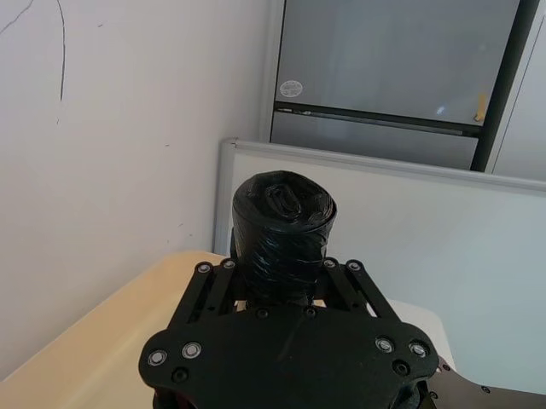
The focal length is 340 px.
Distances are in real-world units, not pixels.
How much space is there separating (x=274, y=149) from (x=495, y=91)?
0.733 meters

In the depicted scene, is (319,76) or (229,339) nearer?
(229,339)

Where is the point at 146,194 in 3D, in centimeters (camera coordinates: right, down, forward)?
(-22.0, -2.0, 58.6)

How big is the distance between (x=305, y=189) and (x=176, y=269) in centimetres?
53.3

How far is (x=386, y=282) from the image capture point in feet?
2.672

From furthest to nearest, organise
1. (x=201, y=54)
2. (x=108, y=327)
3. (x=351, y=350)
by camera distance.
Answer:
(x=201, y=54), (x=108, y=327), (x=351, y=350)

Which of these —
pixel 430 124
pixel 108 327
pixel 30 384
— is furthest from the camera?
pixel 430 124

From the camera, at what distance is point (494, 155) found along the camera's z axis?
3.342ft

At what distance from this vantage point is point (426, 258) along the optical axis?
785 mm

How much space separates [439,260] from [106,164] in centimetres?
72.3

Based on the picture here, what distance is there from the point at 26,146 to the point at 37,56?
9.4 cm

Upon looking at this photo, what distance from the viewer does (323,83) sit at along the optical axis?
110.1 centimetres

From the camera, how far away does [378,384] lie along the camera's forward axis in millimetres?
99

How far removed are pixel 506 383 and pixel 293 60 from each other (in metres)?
1.082

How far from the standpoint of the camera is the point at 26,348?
15.85 inches

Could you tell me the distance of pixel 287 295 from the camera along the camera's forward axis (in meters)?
0.146

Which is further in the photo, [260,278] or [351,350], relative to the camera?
[260,278]

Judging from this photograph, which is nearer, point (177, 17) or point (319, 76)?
point (177, 17)

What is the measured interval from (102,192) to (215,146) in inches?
14.68

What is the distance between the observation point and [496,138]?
1007 mm

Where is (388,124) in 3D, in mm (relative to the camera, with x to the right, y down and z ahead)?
(381, -266, 1097)

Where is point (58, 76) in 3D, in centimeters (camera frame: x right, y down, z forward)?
(-23.6, -14.3, 36.7)

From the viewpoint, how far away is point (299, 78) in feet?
3.653
